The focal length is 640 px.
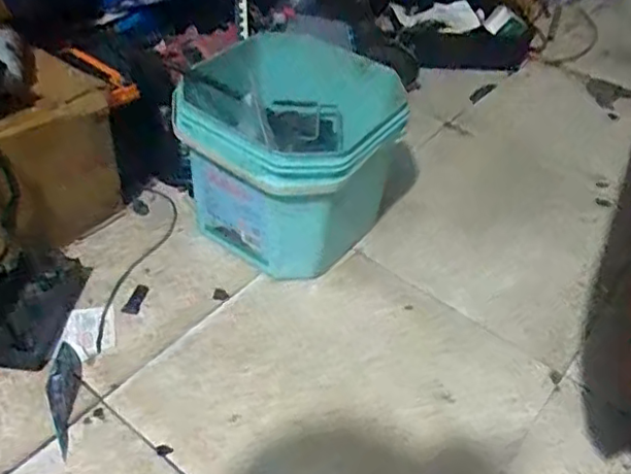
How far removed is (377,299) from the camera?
0.900 meters

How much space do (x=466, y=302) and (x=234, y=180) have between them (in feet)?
1.209

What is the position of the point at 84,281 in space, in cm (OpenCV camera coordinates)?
(-31.2, 6.1, 86.9)

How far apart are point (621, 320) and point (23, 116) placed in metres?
0.781

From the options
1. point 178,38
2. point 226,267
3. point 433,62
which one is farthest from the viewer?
point 433,62

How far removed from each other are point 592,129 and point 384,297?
63.2 centimetres

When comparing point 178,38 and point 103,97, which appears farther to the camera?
point 178,38

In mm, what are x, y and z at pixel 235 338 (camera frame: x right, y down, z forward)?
(-101, 128, 812)

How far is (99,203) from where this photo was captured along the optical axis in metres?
0.957

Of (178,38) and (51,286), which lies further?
(178,38)

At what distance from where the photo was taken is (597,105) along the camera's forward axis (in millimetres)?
1337

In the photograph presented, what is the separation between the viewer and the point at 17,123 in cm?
76.1

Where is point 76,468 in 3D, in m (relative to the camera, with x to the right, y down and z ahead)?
(-0.255, 0.247, 0.687)

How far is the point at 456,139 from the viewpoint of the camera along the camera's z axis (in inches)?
47.78

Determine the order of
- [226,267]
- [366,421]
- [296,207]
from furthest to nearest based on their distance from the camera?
[226,267] → [296,207] → [366,421]

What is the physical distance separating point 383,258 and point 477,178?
0.304m

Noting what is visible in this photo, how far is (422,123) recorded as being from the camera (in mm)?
1226

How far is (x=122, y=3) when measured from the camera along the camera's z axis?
1.115 meters

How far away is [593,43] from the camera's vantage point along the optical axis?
157.6 cm

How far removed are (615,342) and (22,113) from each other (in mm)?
779

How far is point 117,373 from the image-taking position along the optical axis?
768 mm

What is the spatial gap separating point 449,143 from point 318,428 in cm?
66.5

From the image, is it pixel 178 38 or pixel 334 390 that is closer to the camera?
pixel 334 390
